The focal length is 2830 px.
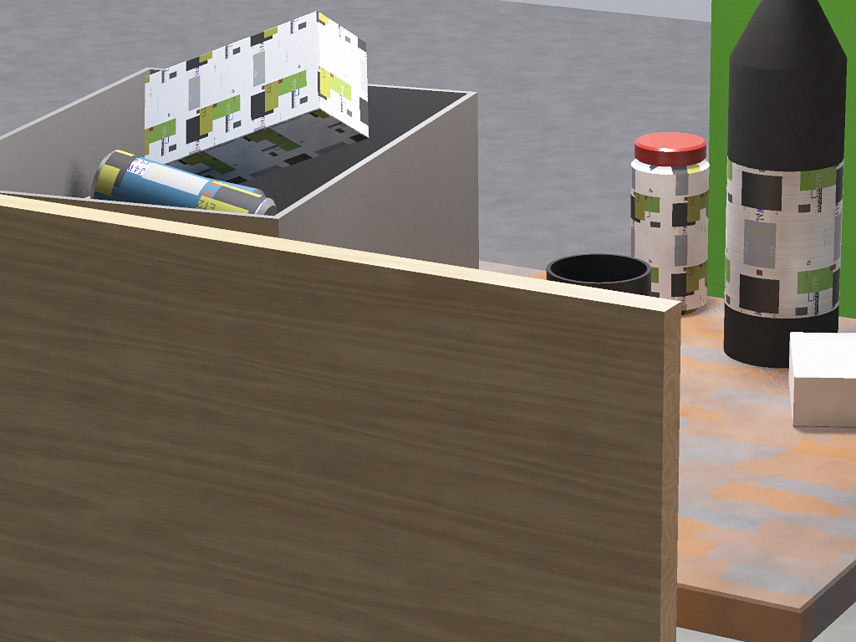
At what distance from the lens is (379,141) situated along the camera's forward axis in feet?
7.685

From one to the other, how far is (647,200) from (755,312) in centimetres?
15.7

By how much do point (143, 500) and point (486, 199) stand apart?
3.811m

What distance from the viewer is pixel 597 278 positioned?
85.94 inches

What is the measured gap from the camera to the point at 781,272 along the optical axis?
84.01 inches

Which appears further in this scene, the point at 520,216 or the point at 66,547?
the point at 520,216

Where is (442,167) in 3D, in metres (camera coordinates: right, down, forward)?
(0.012, -0.122, 2.245)

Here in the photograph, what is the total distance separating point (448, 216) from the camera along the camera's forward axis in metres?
2.269

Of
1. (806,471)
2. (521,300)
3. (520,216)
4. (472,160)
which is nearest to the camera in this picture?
(521,300)

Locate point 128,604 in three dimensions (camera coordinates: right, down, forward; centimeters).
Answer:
(-18.2, 17.2, 171.3)

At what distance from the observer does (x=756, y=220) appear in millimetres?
2129

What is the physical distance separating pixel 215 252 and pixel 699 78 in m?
4.904

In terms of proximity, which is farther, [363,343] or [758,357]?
[758,357]

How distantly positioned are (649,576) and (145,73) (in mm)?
1011

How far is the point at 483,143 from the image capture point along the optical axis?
588.8 cm

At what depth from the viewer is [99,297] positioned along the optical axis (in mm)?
1659

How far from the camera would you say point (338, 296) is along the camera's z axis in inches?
61.78

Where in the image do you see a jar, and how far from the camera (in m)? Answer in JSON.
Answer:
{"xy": [671, 215], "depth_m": 2.253}
